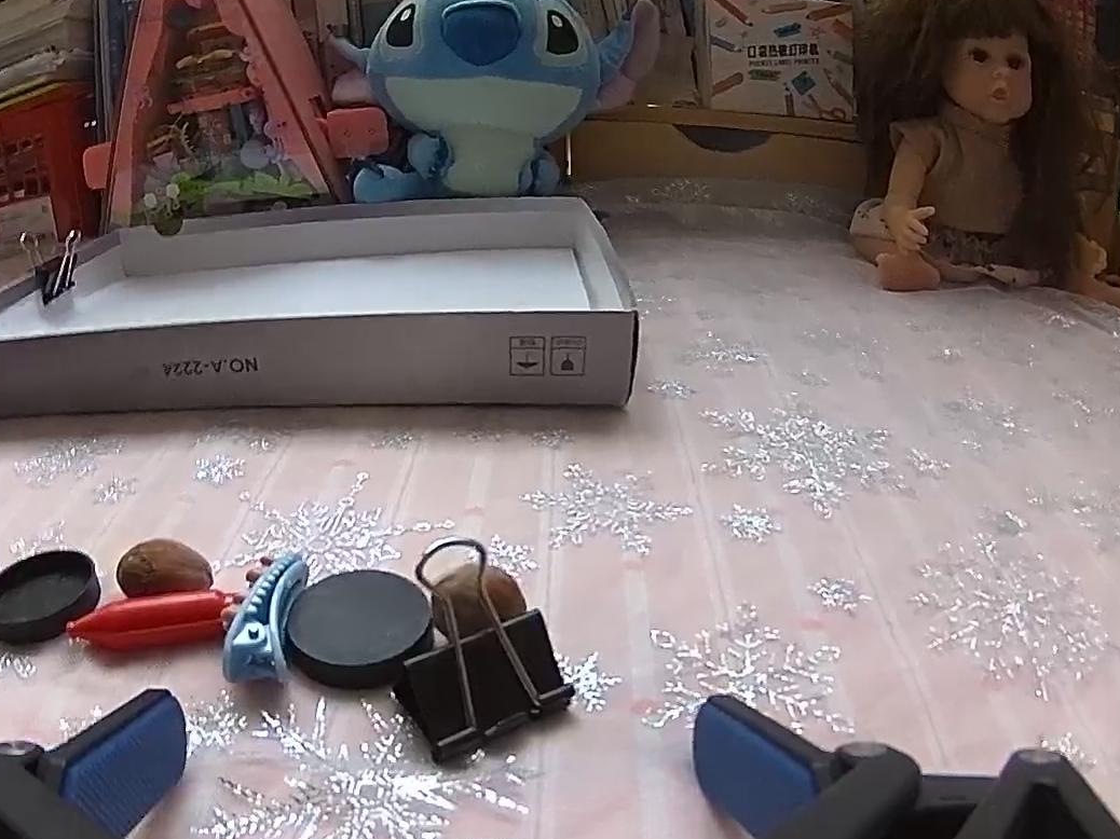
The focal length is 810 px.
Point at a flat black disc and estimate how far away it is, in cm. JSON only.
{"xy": [360, 627], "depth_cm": 17.8}
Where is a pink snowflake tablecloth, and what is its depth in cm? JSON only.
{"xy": [835, 490], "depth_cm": 23.1}
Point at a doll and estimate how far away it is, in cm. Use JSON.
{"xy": [970, 145], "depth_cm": 41.0}
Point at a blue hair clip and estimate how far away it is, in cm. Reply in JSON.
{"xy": [260, 624], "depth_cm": 17.1}
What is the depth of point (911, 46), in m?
0.393
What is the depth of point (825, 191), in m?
0.523
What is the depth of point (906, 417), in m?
0.270
